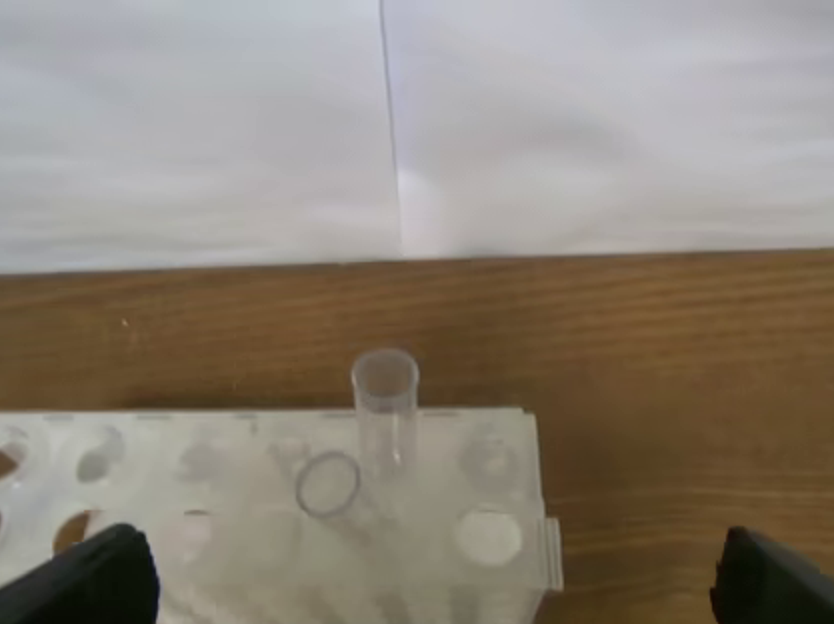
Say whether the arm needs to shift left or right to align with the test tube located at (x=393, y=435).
left
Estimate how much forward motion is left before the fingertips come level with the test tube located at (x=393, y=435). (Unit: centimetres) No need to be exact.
8 centimetres
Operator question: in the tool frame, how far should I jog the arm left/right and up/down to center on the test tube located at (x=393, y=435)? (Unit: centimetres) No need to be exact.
left: 1 centimetre, then down: 3 centimetres
